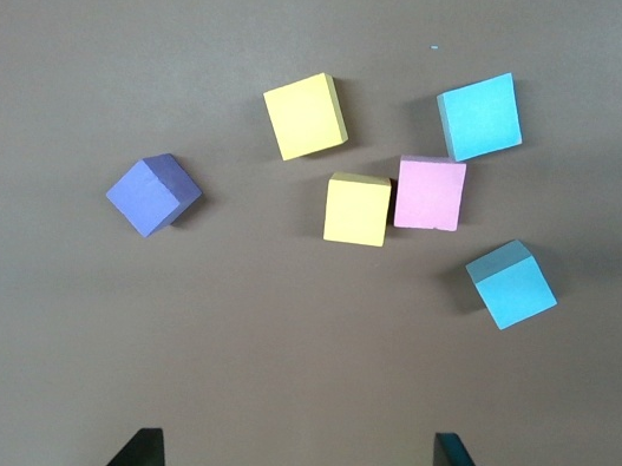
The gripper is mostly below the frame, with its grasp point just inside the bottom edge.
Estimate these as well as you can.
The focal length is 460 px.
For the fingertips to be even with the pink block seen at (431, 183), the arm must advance 10.9 inches.
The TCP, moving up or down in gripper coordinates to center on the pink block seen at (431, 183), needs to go 5.2 inches up.
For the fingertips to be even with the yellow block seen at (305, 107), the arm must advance 10.7 inches.
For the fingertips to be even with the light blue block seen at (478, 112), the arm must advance 10.0 inches.
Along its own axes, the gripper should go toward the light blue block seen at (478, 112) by 5.6 inches to the right and 7.5 inches up.
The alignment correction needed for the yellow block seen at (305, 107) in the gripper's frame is 0.4 inches to the left and 7.9 inches up.
